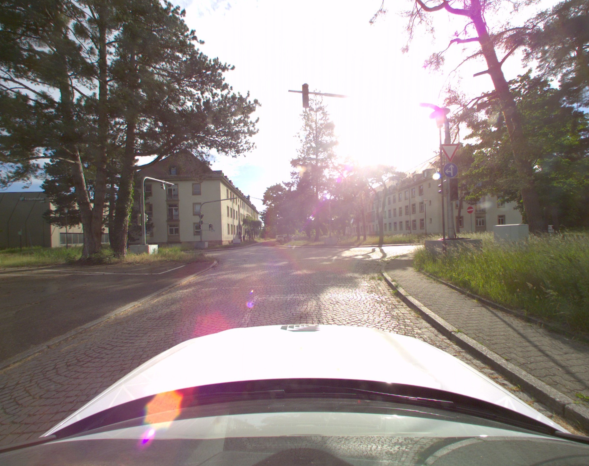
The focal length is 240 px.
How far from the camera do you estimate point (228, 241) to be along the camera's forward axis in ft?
152

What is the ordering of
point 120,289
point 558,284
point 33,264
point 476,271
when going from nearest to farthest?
point 558,284
point 476,271
point 120,289
point 33,264

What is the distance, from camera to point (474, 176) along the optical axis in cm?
2028

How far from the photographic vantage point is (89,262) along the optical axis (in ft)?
44.3

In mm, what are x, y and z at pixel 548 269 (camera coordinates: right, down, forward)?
(4286, 615, 3936)

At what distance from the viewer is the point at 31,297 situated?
632cm

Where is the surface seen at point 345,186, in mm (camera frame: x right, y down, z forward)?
(6353, -5758, 29415)

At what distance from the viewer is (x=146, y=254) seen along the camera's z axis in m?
17.1

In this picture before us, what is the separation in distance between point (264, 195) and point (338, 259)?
39.2 meters

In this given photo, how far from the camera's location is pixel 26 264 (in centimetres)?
1351

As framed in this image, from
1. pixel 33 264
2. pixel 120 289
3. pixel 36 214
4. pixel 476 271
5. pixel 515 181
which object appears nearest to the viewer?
pixel 476 271

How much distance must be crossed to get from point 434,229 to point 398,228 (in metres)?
14.4

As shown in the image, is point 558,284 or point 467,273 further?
point 467,273

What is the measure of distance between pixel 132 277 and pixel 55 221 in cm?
3367

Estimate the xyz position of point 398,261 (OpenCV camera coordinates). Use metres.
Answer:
(5.34, 1.45, 12.08)

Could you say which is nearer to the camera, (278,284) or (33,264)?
(278,284)

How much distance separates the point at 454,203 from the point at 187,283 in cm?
4954

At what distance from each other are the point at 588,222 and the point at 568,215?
1652 centimetres

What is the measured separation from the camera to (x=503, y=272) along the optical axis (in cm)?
504

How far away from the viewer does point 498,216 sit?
145 feet

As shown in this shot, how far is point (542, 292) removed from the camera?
3.70 metres

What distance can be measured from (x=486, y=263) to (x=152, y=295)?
29.2 ft

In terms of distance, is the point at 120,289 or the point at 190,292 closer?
the point at 190,292
